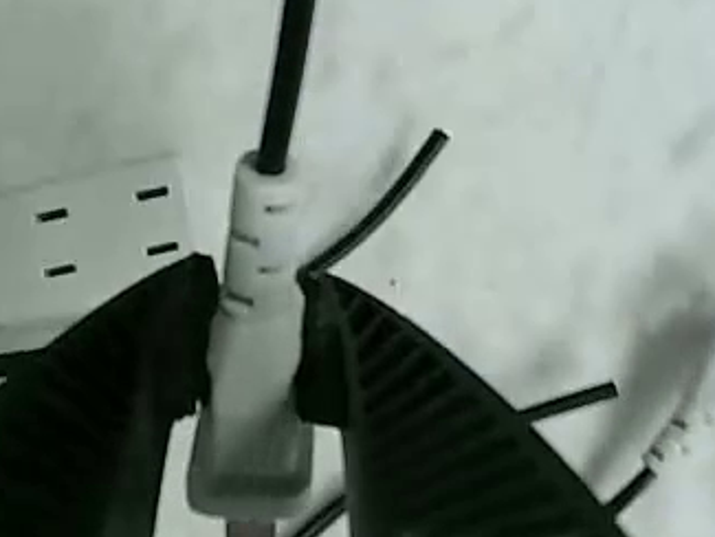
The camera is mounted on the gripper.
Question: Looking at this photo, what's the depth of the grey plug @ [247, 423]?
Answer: around 13.2 cm

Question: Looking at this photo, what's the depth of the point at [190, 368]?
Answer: around 12.7 cm

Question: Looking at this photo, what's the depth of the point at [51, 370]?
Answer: around 11.3 cm

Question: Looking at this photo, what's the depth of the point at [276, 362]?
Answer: around 12.9 cm

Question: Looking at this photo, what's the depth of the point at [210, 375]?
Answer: around 13.1 cm

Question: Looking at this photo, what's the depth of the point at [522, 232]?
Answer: around 22.8 cm

